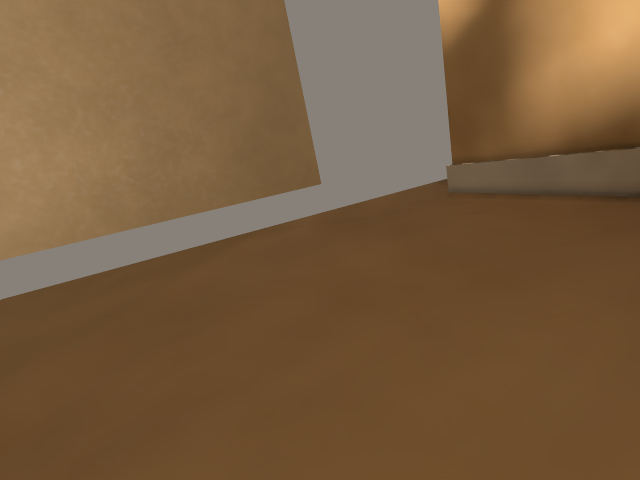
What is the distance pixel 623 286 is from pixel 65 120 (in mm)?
3063

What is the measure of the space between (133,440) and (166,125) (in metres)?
2.659

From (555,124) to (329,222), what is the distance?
0.674 meters

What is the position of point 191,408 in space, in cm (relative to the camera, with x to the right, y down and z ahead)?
(-12.7, 16.6, 28.3)

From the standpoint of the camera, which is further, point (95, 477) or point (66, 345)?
point (66, 345)

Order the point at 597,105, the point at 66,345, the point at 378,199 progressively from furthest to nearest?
the point at 378,199 → the point at 597,105 → the point at 66,345

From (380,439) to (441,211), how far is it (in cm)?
72.8

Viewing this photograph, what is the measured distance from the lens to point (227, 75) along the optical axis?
2.487m

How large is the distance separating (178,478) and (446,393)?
0.220 meters

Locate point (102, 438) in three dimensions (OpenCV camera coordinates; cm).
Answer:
(-20.4, 18.6, 27.0)

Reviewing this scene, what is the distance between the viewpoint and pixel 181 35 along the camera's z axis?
7.621ft

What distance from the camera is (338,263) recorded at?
59.2 cm

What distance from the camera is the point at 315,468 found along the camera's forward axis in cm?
20.3

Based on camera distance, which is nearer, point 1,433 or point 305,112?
point 1,433

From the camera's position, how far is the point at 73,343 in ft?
1.589

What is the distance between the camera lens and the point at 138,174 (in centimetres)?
238.2

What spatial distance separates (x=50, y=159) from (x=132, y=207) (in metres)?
0.620

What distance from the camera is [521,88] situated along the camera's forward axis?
78.4cm

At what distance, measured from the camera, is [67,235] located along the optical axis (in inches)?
89.92

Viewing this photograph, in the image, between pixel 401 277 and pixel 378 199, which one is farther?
pixel 378 199

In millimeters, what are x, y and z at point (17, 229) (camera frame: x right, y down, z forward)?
(-2287, -79, 2170)

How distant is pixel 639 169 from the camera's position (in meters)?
0.593

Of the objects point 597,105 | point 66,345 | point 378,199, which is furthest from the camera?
point 378,199
